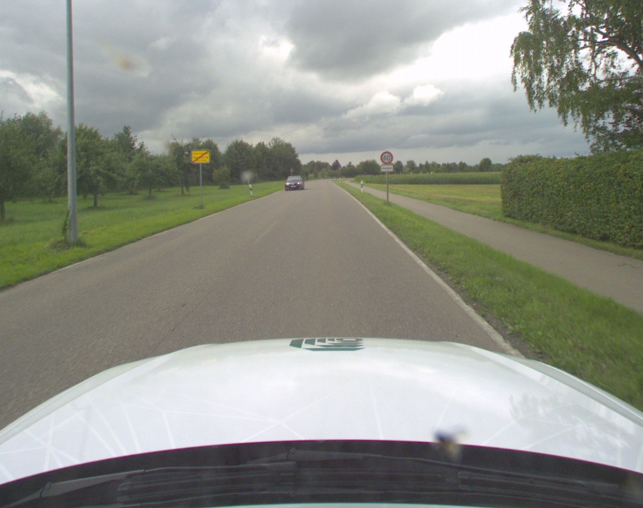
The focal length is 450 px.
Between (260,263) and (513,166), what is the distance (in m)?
13.5

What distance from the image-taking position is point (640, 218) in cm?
1048

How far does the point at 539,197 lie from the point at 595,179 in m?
3.15

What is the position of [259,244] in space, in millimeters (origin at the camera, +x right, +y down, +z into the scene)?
(-1344, -246, 9760)

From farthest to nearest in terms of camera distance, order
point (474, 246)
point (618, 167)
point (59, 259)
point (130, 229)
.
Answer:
point (130, 229) > point (618, 167) > point (474, 246) > point (59, 259)

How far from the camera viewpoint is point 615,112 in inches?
595

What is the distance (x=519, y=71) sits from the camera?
641 inches

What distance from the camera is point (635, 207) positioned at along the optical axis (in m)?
10.6

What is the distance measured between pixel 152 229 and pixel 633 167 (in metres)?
12.7

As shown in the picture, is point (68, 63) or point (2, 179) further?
point (2, 179)

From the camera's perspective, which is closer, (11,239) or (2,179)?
(11,239)

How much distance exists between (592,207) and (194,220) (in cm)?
1241

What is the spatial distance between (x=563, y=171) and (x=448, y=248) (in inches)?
304

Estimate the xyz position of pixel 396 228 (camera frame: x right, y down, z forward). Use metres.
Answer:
(1.94, -0.69, 11.57)

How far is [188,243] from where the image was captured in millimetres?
10278

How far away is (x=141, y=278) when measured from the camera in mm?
6881

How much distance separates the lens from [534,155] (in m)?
17.3

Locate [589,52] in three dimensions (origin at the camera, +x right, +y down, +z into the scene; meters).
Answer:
(9.74, -7.17, 15.19)

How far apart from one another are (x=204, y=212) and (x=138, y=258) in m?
10.1

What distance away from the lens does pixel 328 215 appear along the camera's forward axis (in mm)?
15591

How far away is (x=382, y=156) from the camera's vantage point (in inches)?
810

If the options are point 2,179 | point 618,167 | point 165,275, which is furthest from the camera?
point 2,179

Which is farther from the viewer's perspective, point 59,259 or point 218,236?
point 218,236
